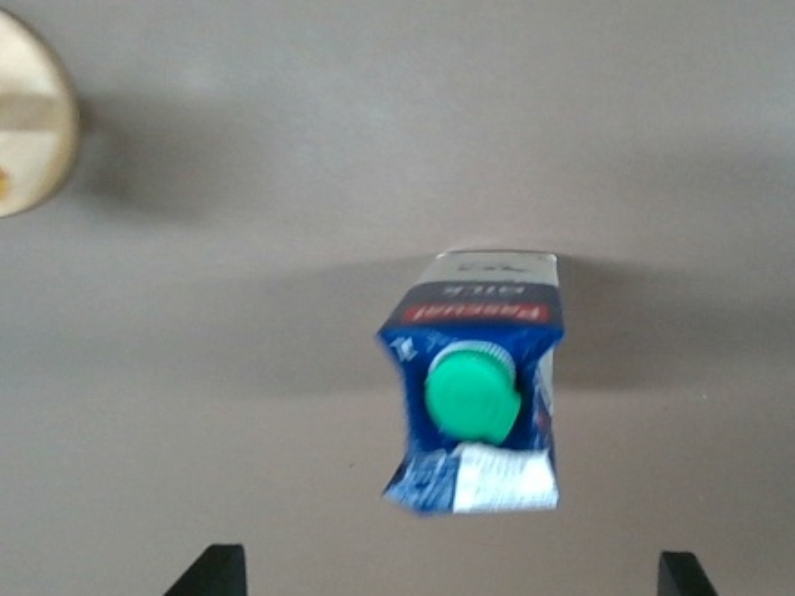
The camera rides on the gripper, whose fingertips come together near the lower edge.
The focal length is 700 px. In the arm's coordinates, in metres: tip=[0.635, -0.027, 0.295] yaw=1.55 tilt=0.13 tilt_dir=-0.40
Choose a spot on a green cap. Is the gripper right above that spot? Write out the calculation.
Green cap: pixel (474, 400)
Spot straight below the gripper: (481, 441)
Error right in the image ≈ -0.002 m
Error up in the image ≈ 0.016 m
Image right, in the arm's axes = (cos(yaw), sin(yaw)) = (cos(1.55), sin(1.55)) = (0.021, 1.000)
Image up, in the arm's axes = (-sin(yaw), cos(yaw)) = (-1.000, 0.021)
Move = error right · image right + error up · image up = -0.002 · (0.021, 1.000) + 0.016 · (-1.000, 0.021) = (-0.016, -0.002) m
Target = tip + move = (0.635, -0.027) + (-0.016, -0.002) = (0.619, -0.029) m
Length of the move = √((-0.016)² + (-0.002)²) = 0.016 m
Lined up (within 0.02 m)? 0.016 < 0.02, so yes
